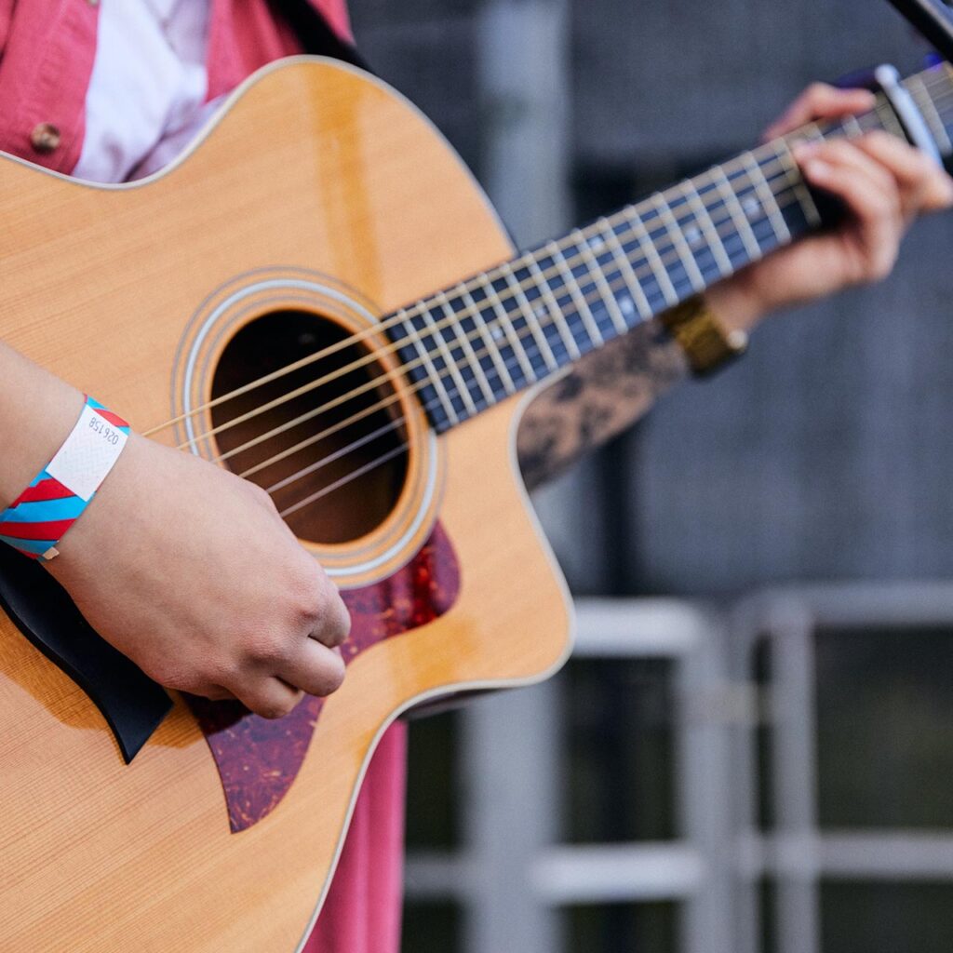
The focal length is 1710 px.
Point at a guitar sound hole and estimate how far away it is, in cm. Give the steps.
Location: (313, 426)
Opposite edges: (255, 321), (369, 530)
Size in the image = √((369 − 255)² + (530 − 321)²) = 238 px
Real size ≈ 10.8 cm
Distance from the camera = focal length × real size ÷ size in the image = 1710 × 10.8 ÷ 238 = 77.6 cm
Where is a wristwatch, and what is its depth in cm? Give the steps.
Location: (704, 335)
Opposite edges: (672, 308), (731, 361)
Size in the image = √((731 − 672)² + (361 − 308)²) = 79 px
Real size ≈ 4.4 cm
Distance from the camera = focal length × real size ÷ size in the image = 1710 × 4.4 ÷ 79 = 95.2 cm
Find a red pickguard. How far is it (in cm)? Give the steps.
Location: (288, 738)
Opposite edges: (225, 798), (450, 546)
Size in the image = √((450 − 225)² + (798 − 546)²) = 338 px
Real size ≈ 13.9 cm
Distance from the camera = focal length × real size ÷ size in the image = 1710 × 13.9 ÷ 338 = 70.3 cm
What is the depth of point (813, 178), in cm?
88.2
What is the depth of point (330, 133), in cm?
79.6
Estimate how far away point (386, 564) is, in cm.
75.0
